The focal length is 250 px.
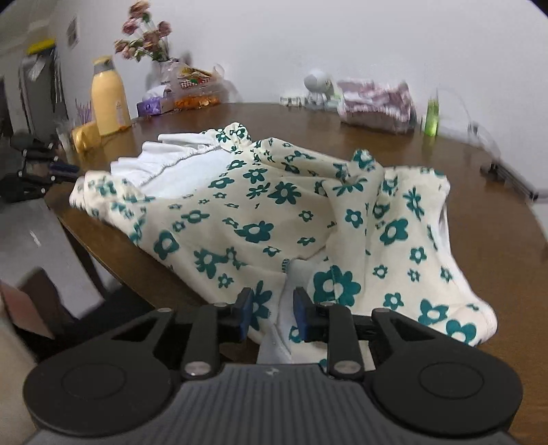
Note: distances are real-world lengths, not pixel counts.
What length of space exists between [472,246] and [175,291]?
0.29 metres

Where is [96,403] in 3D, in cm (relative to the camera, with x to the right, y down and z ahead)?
(-4.0, 3.7, 3.7)

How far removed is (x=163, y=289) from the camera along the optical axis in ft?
0.63

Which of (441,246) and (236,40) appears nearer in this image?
(441,246)

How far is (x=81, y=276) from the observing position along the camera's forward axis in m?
1.09

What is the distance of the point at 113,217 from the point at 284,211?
7.75 inches

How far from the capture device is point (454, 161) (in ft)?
1.33

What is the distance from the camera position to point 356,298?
159mm

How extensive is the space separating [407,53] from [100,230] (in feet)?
2.85

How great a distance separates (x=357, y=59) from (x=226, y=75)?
22.21 inches

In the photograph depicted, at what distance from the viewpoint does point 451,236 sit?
22.5cm

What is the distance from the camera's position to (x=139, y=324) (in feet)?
0.24

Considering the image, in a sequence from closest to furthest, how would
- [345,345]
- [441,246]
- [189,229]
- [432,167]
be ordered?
[345,345], [441,246], [189,229], [432,167]

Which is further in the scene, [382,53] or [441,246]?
[382,53]

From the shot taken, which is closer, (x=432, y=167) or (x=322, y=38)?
(x=432, y=167)

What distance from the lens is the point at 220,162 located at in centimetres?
37.5

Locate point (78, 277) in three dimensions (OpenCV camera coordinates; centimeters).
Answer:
(-108.3, 22.5, 108.0)

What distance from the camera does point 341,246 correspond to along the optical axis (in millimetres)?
188

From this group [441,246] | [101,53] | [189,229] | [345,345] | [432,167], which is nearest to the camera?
[345,345]

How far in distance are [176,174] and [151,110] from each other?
0.86m

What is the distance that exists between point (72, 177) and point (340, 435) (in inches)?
19.59

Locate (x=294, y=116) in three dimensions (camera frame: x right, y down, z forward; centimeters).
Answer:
(4.8, -33.0, 65.5)

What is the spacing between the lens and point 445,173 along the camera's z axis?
0.36m
